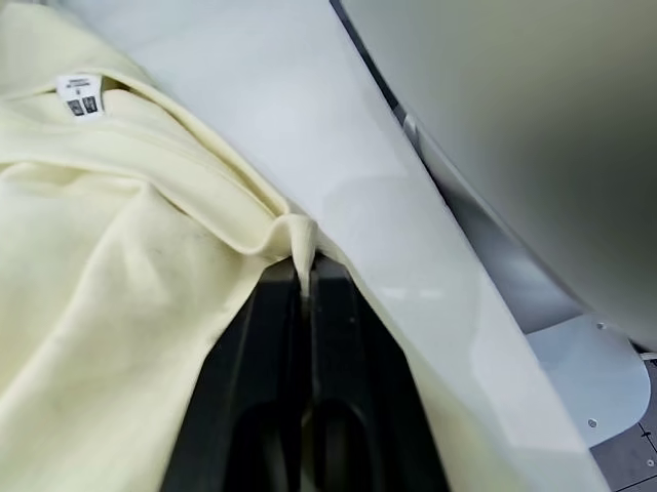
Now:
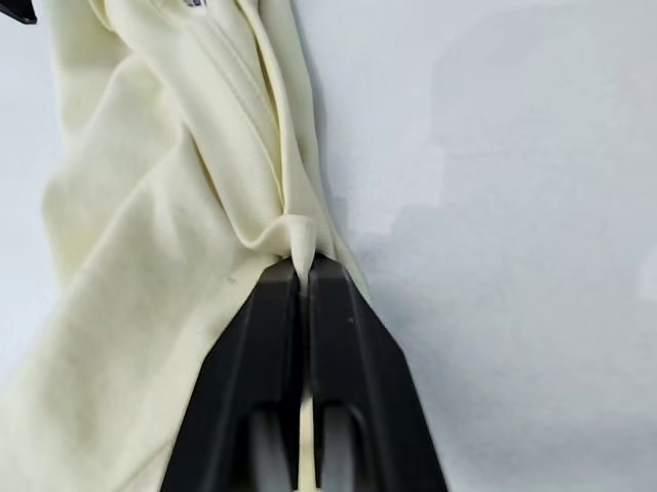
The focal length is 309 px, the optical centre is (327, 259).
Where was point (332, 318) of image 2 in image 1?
on the gripper
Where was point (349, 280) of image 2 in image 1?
on the gripper
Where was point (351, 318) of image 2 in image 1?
on the gripper
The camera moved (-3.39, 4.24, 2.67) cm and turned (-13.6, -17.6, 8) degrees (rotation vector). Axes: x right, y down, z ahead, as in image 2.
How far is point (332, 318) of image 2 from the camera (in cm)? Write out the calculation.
In image 1: it moves with the camera, so can't triangulate
Depth by eye: about 6.7 cm
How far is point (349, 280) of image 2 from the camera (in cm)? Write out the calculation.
In image 1: it moves with the camera, so can't triangulate
Depth by eye: about 8.1 cm
